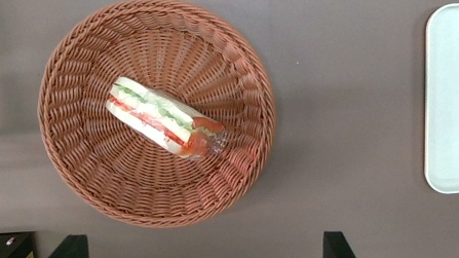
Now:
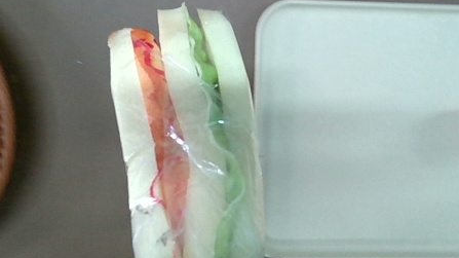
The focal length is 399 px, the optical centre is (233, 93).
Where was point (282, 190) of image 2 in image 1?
[446, 142]
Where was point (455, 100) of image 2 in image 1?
out of view
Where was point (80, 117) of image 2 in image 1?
[299, 102]
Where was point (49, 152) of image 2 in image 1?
[277, 129]
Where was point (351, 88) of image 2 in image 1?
out of view
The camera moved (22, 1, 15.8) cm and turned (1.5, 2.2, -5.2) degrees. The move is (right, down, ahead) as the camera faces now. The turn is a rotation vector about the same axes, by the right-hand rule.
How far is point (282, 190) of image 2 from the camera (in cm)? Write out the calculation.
In image 1: (446, 142)
Lens distortion: small
Without the rotation = (446, 142) rotated by (-1.5, -2.2, 5.2) degrees = (422, 170)
Parallax in x = 422 - 282 = 140 px
Pixels from centre = 422 - 233 = 189 px
Depth = (focal length × move right - pixels from centre × move ahead) / parallax = (399 × 22 - 189 × 15.8) / 140 = (8778 - 2986.2) / 140 = 5791.8 / 140 = 41.4 cm
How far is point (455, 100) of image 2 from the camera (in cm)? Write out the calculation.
In image 1: out of view, so can't triangulate
Depth ≈ 40.3 cm
